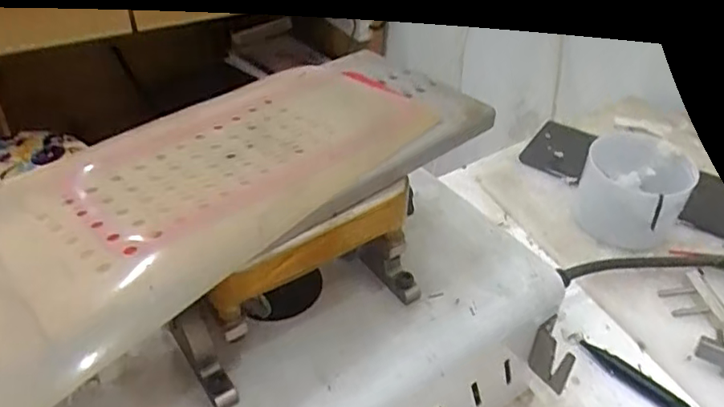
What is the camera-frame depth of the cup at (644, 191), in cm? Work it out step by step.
Edges: (655, 137), (597, 241)
Actual size parallel to the image plane: about 7.8 cm
Size in the image = sqrt((655 - 597)^2 + (241 - 137)^2) = 119 px
Focal length: about 570 px
Depth = focal length * actual size / size in the image = 570 * 7.8 / 119 = 37.4 cm
